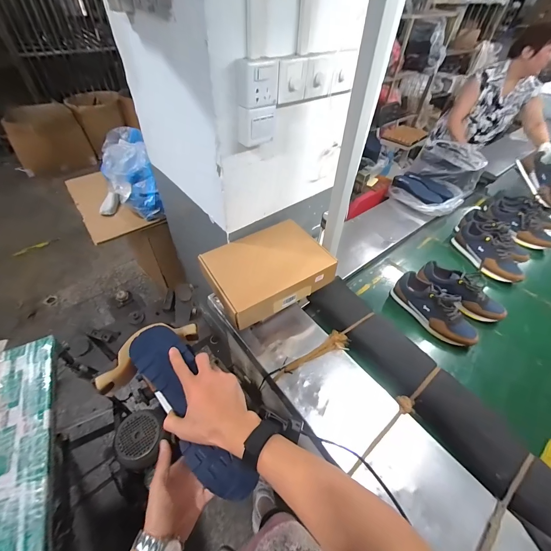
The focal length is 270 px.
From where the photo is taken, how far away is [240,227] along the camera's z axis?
0.88 metres

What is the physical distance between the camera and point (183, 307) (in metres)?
0.57

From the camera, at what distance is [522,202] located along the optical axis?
136.5 cm

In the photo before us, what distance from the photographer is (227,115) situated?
62.3cm

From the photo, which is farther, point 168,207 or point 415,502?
point 168,207

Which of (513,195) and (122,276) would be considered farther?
(122,276)

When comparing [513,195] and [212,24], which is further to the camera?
[513,195]

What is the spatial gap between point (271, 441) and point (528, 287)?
161.1 centimetres

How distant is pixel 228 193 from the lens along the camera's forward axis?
772mm

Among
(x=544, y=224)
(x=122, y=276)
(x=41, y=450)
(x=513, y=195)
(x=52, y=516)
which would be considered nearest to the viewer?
(x=41, y=450)

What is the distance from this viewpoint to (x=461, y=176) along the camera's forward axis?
4.645 ft

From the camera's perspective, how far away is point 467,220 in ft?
4.16

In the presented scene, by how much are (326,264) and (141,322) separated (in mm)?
532

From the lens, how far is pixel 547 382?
0.87m

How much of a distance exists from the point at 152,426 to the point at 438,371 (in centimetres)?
90.6

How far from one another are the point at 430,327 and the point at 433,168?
99.2 centimetres

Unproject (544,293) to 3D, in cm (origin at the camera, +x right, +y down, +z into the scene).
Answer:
(127.3, 8.5, 134.2)

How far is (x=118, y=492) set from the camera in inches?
44.58

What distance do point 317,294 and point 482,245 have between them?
0.76 meters

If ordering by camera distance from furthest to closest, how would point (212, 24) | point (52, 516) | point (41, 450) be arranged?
1. point (52, 516)
2. point (41, 450)
3. point (212, 24)

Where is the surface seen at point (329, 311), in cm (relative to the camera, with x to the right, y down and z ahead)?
(19.3, 13.3, 101.0)

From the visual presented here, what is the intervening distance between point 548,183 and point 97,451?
8.519 feet

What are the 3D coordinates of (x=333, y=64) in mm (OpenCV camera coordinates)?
(143, -526, 672)
